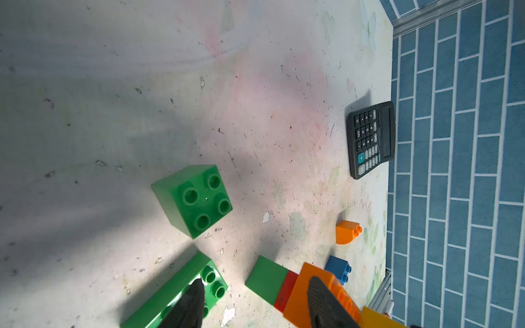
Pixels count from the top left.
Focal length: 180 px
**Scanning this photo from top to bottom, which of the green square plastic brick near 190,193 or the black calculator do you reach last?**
The green square plastic brick

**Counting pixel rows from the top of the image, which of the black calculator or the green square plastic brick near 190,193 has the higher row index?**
The green square plastic brick

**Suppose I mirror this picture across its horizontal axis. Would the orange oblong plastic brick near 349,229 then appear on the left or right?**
Right

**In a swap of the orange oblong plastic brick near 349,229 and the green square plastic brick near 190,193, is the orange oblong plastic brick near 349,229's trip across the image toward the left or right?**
Left

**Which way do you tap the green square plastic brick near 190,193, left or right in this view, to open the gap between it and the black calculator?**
Left

